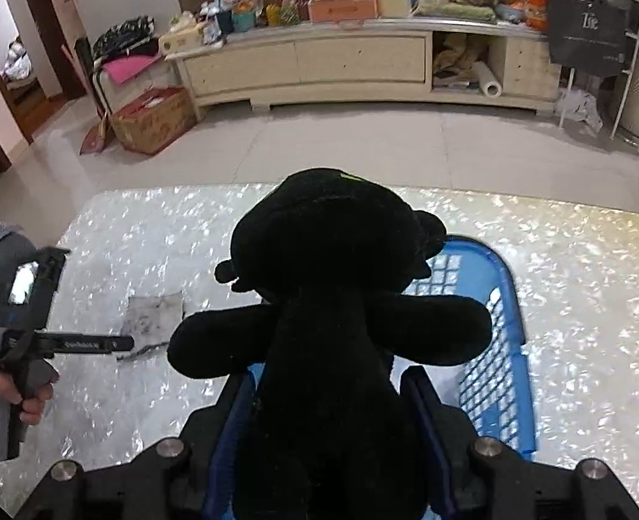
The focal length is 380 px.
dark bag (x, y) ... (592, 28)
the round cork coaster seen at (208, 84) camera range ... No round cork coaster in this image
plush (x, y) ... (327, 382)
